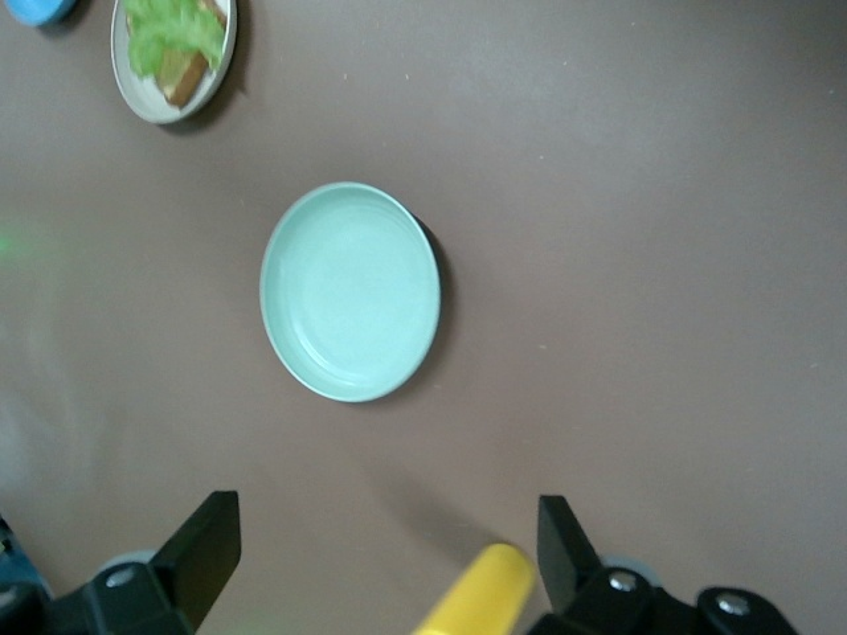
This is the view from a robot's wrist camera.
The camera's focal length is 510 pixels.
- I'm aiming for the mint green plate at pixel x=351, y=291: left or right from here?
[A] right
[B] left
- [B]
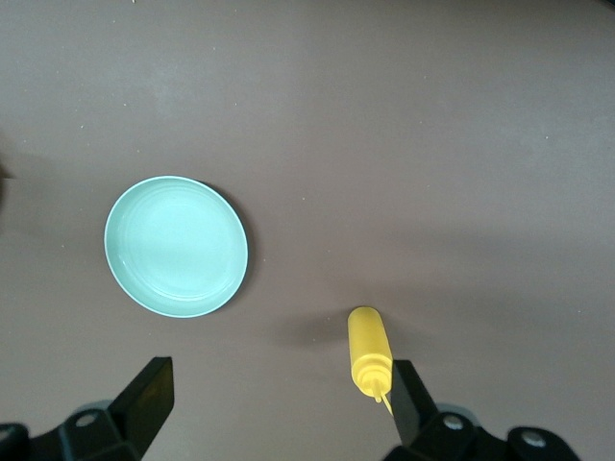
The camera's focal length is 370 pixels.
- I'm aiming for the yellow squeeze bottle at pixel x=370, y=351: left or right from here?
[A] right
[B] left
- [A]
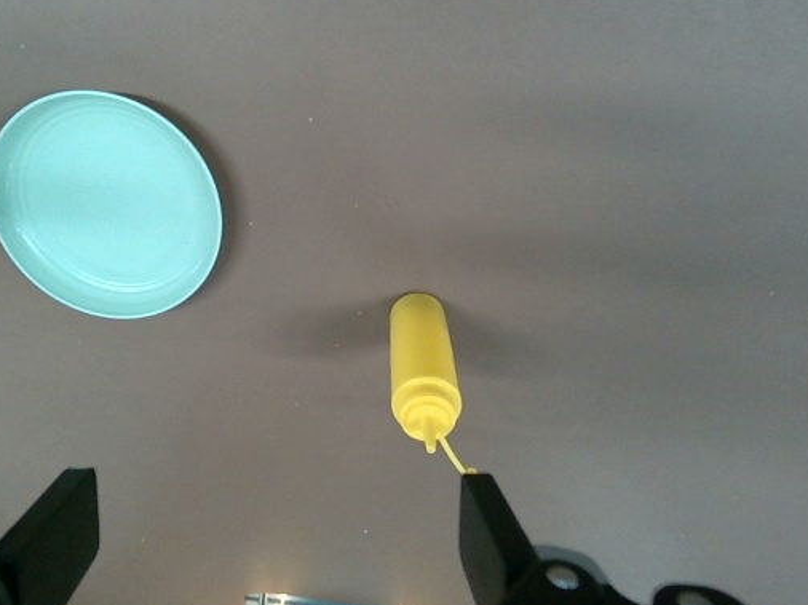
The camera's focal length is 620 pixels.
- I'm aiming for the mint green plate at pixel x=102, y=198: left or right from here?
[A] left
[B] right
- [A]
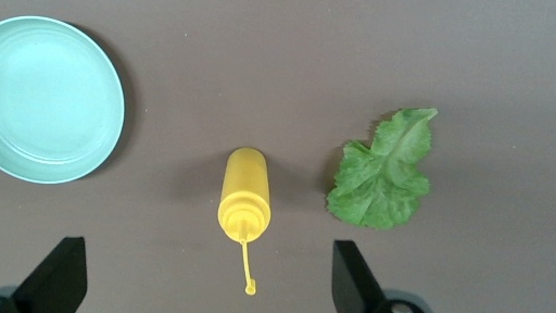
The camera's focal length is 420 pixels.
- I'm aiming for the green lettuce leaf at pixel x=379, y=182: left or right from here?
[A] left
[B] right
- [B]
